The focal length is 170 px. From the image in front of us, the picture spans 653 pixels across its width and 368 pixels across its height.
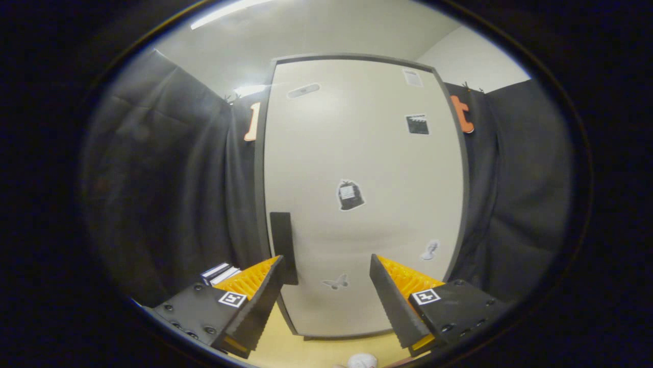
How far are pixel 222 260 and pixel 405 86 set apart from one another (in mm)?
1099

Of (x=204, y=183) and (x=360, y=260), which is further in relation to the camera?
(x=204, y=183)

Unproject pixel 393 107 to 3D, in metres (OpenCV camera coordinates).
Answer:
(0.103, -0.159, 0.231)

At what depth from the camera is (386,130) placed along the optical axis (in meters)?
0.23

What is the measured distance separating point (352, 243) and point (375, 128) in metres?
0.20

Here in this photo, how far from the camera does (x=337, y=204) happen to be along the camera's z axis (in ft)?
0.78

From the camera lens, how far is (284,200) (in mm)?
239

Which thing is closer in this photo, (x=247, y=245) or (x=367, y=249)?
(x=367, y=249)

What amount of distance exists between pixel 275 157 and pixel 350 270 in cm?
23.8

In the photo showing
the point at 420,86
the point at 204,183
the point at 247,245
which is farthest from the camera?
the point at 247,245

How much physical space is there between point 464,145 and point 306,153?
0.28 meters

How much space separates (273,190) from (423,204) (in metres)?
0.23

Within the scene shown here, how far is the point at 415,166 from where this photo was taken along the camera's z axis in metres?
0.23

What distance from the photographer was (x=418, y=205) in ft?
0.77

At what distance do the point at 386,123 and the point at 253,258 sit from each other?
967mm

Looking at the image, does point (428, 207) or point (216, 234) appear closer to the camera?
point (428, 207)

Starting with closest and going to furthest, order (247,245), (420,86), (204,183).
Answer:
1. (420,86)
2. (204,183)
3. (247,245)

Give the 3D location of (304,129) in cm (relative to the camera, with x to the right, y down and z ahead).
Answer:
(-4.0, -10.6, 23.6)

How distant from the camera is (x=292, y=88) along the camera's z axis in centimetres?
23.5

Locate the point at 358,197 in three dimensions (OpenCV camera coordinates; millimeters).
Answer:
(39, 10, 238)

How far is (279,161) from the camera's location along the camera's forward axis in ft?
0.78

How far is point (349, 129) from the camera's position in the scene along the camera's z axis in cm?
23.4

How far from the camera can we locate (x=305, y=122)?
0.23 meters
